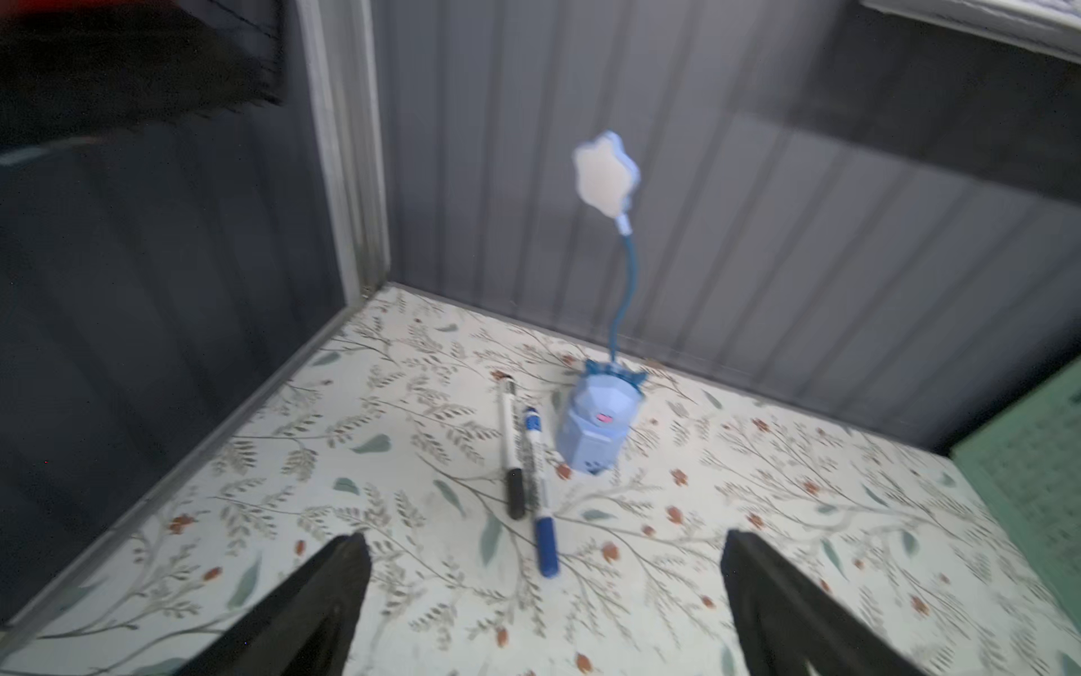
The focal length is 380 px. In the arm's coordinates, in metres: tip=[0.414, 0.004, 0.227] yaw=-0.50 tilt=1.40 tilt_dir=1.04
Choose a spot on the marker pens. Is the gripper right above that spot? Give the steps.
Marker pens: pixel (540, 486)
Where the gripper would land: below the picture
Error right in the picture ~ 0.035 m
Error up in the picture ~ 0.139 m
Picture right, in the arm's axes = (cos(yaw), sin(yaw)) = (cos(-0.50), sin(-0.50)) = (0.878, -0.479)
Picture up, in the arm's axes = (-sin(yaw), cos(yaw)) = (0.479, 0.878)
Move = error right * picture right + error up * picture up = 0.035 * (0.878, -0.479) + 0.139 * (0.479, 0.878) = (0.097, 0.105) m
Goal = tip + move = (0.414, 0.004) + (0.097, 0.105) = (0.511, 0.109) m
Length of the move = sqrt(0.097**2 + 0.105**2) = 0.143 m
Lined up (within 0.02 m)? 0.143 >= 0.02, so no
